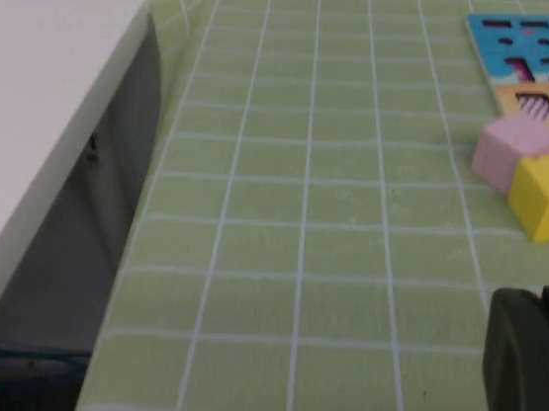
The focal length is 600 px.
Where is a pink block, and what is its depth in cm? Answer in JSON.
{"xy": [515, 136], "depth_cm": 37.9}
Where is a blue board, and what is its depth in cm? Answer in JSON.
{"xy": [537, 49], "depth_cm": 54.6}
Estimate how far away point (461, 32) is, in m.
0.583
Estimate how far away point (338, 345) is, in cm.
29.9
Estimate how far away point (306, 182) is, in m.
0.401
